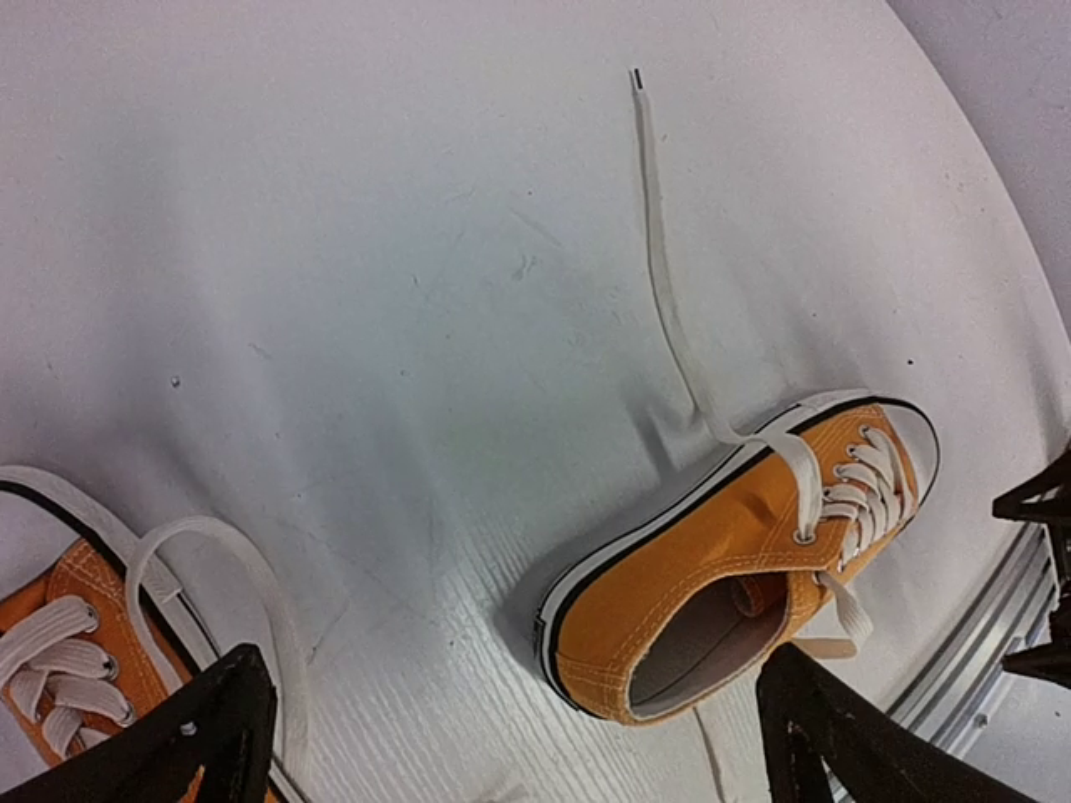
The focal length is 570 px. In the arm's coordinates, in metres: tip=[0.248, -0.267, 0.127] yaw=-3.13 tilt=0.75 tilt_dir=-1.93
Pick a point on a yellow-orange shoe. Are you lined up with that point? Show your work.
Yellow-orange shoe: at (733, 593)
Spot straight below the gripper: (420, 599)
Offset right in the image ≈ 0.137 m
Offset up in the image ≈ -0.005 m
Image right, in the arm's axes = (cos(yaw), sin(yaw)) = (cos(-3.13), sin(-3.13)) = (-1.000, -0.012)
Image up, in the arm's axes = (-sin(yaw), cos(yaw)) = (0.012, -1.000)
Move = offset right × image right + offset up × image up = 0.137 × (-1.000, -0.012) + (-0.005) × (0.012, -1.000) = (-0.137, 0.003) m
Target = tip + move = (0.248, -0.267) + (-0.137, 0.003) = (0.111, -0.264) m
Length of the move = √((-0.137)² + 0.003²) = 0.137 m
Lined up (within 0.02 m)? 0.137 ≥ 0.02, so no
